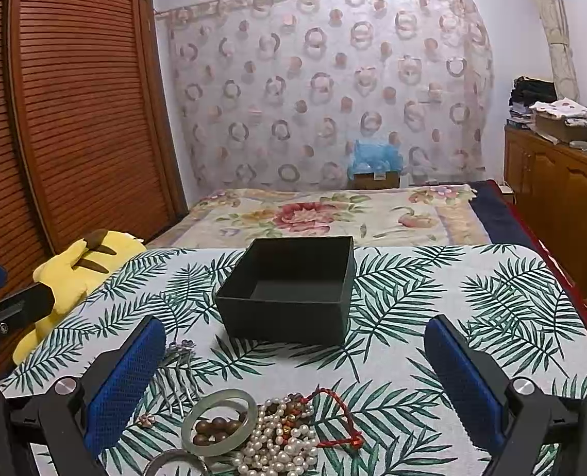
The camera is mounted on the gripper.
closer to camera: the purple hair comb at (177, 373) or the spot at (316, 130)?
The purple hair comb at (177, 373)
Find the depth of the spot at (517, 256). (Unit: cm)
36.5 cm
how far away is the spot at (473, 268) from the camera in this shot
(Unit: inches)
14.3 in
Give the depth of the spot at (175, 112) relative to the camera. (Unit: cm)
221.8 cm
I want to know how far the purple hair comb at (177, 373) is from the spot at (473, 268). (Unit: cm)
37.4 cm
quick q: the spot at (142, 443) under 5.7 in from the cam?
Nope
